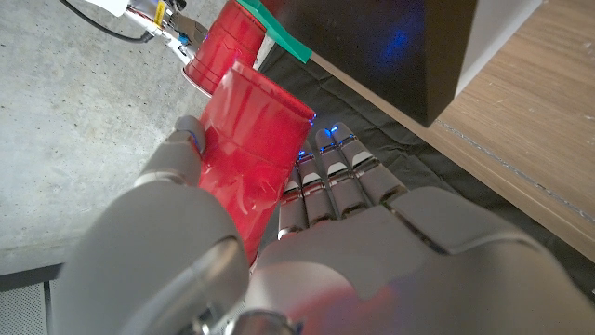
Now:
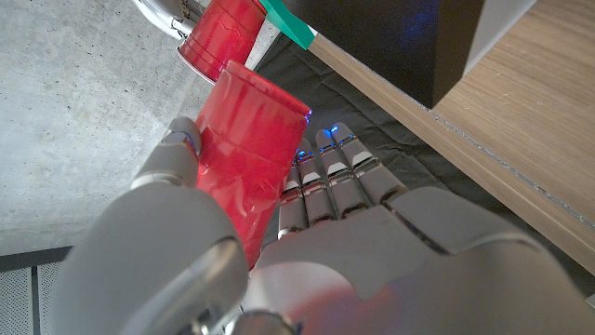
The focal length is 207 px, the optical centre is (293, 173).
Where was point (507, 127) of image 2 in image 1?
[503, 129]
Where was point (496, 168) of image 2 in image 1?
[496, 167]
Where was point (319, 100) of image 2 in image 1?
[318, 104]
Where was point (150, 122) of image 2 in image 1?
[153, 134]
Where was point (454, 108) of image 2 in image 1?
[451, 112]
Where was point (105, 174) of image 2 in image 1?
[112, 187]
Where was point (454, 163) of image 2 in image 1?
[455, 161]
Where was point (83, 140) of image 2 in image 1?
[90, 155]
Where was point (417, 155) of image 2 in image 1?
[418, 155]
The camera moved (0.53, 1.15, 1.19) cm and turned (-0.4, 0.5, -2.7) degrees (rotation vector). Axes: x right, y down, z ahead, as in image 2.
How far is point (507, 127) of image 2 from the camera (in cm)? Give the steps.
Same point in image 1: (503, 129)
Lens distortion: small
Corrected for the turn = (503, 129) rotated by (0.4, -0.5, 2.7) degrees = (501, 138)
Shift in y = 138 - 127 = 11 px
Pixels from centre = 138 - 173 = -35 px
Depth = (focal length * move down - pixels from centre * move ahead) / shift = (207 * 1.15 - (-35) * 1.19) / 11 = (238.05 - (-41.65)) / 11 = 279.7 / 11 = 25.4 cm
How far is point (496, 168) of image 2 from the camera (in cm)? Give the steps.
Same point in image 1: (496, 167)
Lens distortion: small
Corrected for the turn = (496, 167) rotated by (0.4, -0.5, 2.7) degrees = (493, 175)
Shift in y = 175 - 168 = 7 px, too small to triangulate
Depth: about 37.3 cm
